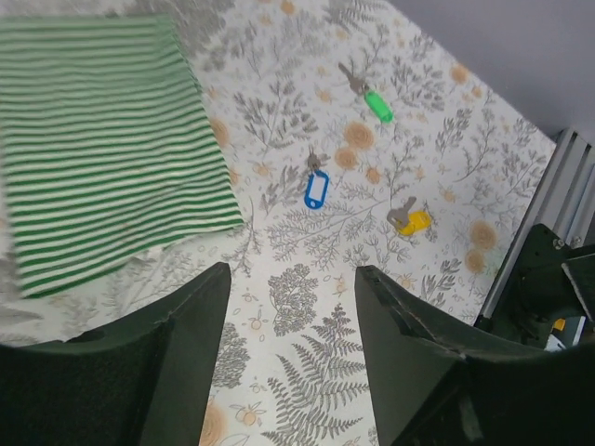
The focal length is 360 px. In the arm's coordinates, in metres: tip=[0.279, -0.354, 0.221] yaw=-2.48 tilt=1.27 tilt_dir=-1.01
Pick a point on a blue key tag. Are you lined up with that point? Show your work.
Blue key tag: pixel (319, 180)
Going straight down, the gripper lands at: (225, 327)
Offset right in the picture ~ 0.093 m
Offset up in the picture ~ 0.165 m
Picture right, in the arm's axes = (cos(yaw), sin(yaw)) = (cos(-2.48), sin(-2.48)) = (-0.789, -0.614)
Picture up, in the arm's axes = (-sin(yaw), cos(yaw)) = (0.614, -0.789)
Move = offset right * picture right + offset up * picture up = 0.093 * (-0.789, -0.614) + 0.165 * (0.614, -0.789) = (0.028, -0.187) m
Goal = tip + move = (0.279, -0.354) + (0.028, -0.187) = (0.307, -0.541) m
Length of the move = sqrt(0.028**2 + (-0.187)**2) = 0.189 m
Lined up (within 0.02 m)? 0.189 >= 0.02, so no
